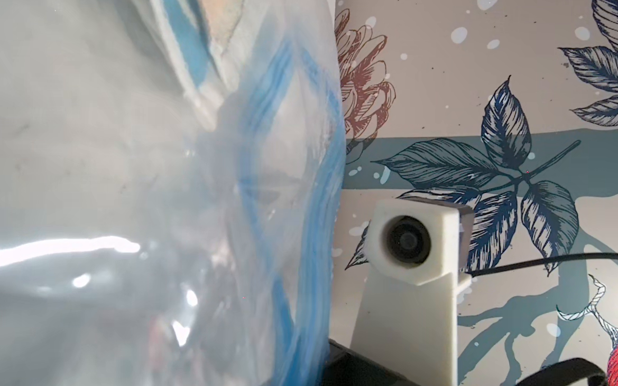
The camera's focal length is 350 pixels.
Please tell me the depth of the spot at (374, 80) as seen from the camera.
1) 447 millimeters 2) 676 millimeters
2

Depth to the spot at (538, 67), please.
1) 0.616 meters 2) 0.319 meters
1

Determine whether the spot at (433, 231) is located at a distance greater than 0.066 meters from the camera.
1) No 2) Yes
2

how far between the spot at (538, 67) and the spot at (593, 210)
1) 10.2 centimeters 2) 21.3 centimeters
2

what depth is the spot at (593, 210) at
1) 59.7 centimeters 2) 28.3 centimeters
1

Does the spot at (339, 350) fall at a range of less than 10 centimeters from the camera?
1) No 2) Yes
1

